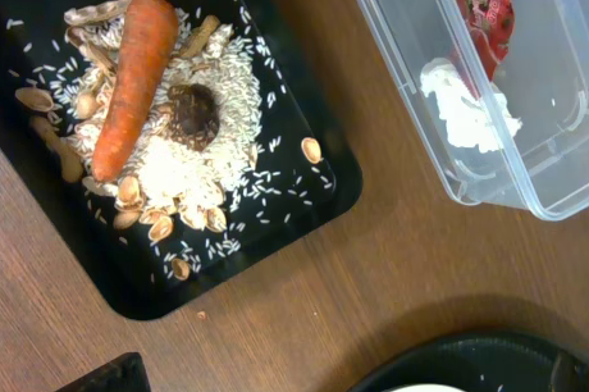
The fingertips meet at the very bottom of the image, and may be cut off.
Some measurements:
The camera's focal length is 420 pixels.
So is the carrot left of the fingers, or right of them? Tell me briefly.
The carrot? left.
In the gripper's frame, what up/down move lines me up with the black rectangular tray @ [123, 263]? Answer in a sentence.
Move the gripper 3.1 inches down.
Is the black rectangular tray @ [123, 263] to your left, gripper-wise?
Yes.
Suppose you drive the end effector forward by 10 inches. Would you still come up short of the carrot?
No.
